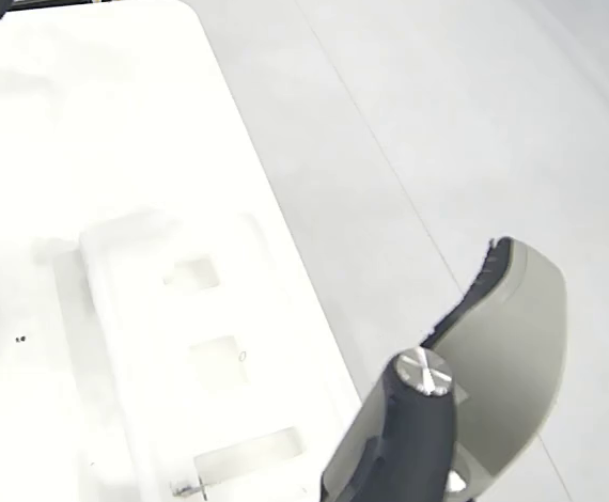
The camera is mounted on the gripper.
**How far is the spot at pixel [236, 24] from me, looking through this camera?**
It's 158 cm away.

**Is it the spot at pixel [59, 340] or the spot at pixel [510, 115] that's farther from the camera?**
The spot at pixel [510, 115] lies farther out.

**Quick one: depth of the spot at pixel [321, 111]?**
Roughly 150 cm.

**Has the spot at pixel [553, 439] got more than 200 cm of space between it and the camera? (yes/no)**
No

**Judge whether the spot at pixel [540, 74] lies more than 300 cm away from the camera. (yes/no)**
No

